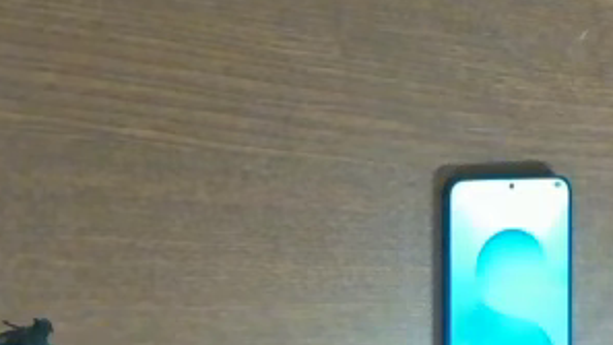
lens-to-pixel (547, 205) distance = 36 cm
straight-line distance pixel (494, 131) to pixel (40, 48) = 23 cm
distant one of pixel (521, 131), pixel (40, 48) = pixel (521, 131)
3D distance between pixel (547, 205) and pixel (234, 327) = 18 cm
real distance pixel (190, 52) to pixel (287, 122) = 6 cm
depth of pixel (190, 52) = 32 cm
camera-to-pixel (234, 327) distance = 33 cm
